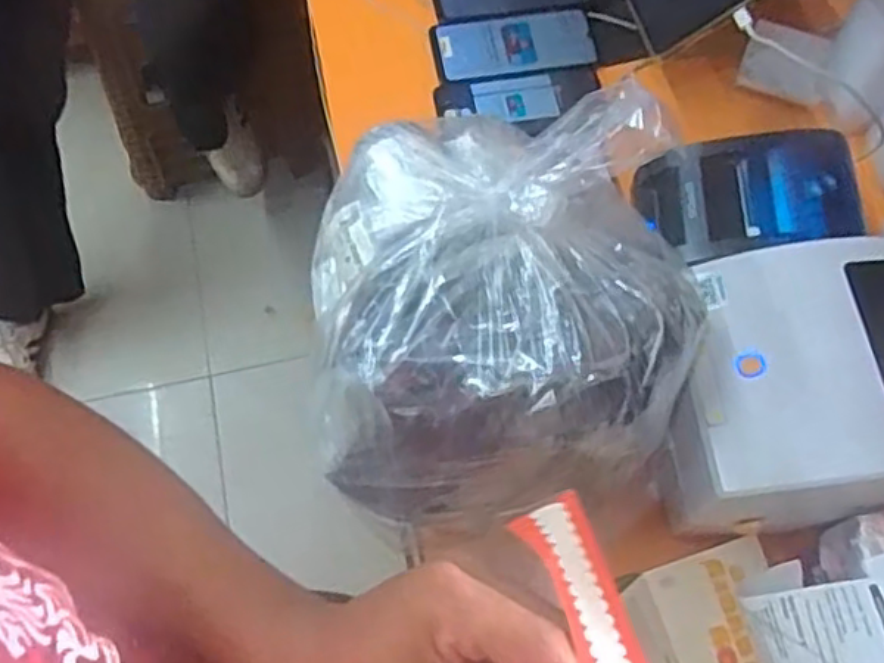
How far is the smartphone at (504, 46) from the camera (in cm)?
89.5
